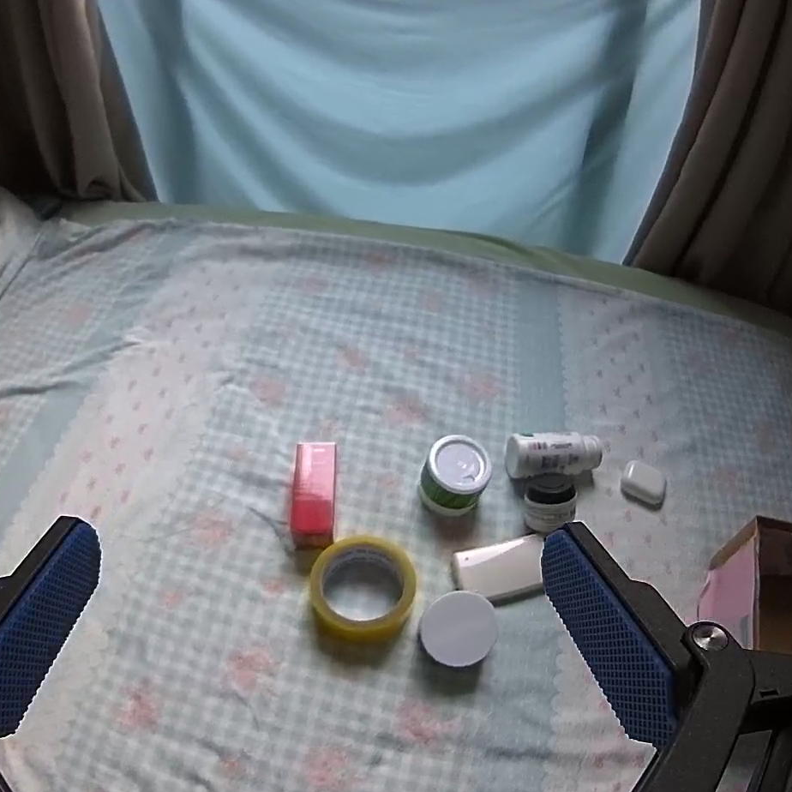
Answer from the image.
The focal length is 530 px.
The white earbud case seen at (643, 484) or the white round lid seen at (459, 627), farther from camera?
The white earbud case is deeper.

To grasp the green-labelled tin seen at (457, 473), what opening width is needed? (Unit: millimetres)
Approximately 67 millimetres.

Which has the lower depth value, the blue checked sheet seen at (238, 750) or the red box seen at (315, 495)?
That's the blue checked sheet.

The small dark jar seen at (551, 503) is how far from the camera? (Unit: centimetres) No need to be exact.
Depth: 49 centimetres.

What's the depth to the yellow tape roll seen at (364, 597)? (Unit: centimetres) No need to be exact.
47 centimetres, roughly.

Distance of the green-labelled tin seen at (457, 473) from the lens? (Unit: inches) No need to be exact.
About 20 inches from the camera.

